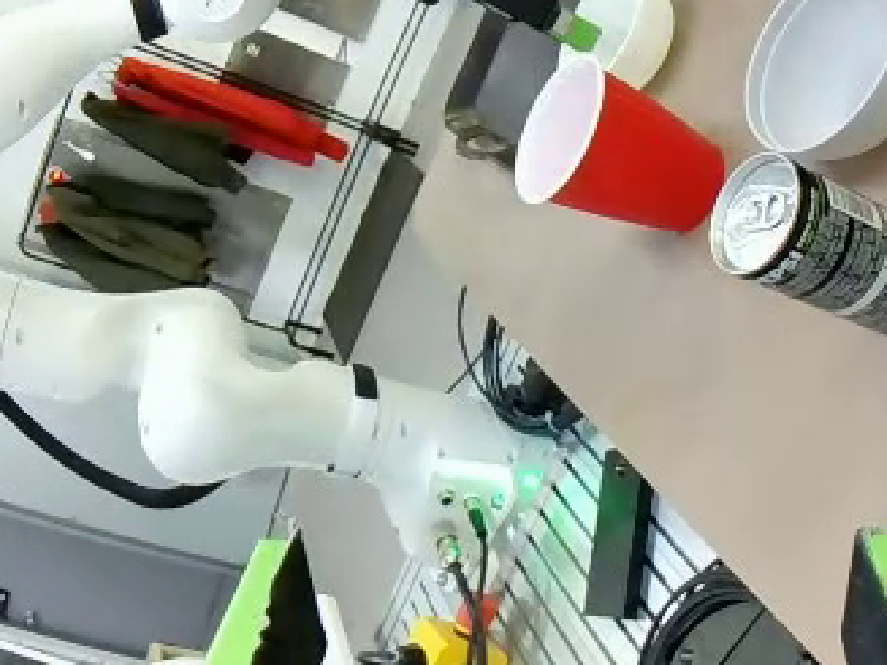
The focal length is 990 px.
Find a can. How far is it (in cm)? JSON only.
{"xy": [815, 240], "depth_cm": 37.0}
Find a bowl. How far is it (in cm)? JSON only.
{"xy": [839, 55], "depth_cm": 52.9}
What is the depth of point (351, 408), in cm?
94.7
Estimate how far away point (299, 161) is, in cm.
427.0
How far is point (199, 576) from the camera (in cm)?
445.3
